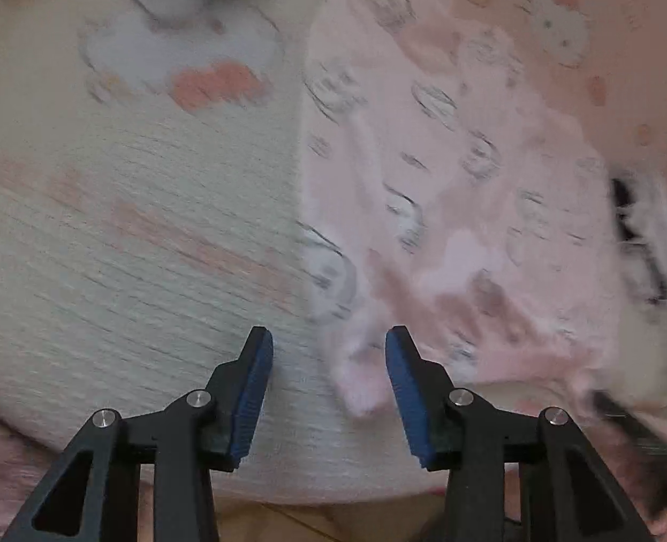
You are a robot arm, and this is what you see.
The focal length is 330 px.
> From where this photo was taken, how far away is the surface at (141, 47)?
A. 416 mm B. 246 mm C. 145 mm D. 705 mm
C
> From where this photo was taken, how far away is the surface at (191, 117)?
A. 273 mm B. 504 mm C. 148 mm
C
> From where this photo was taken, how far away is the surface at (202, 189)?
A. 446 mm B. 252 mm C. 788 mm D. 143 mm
D
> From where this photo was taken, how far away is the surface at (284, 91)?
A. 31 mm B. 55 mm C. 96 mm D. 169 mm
D
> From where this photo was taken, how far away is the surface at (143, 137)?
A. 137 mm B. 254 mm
A
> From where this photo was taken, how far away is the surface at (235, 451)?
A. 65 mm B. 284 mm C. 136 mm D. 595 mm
A
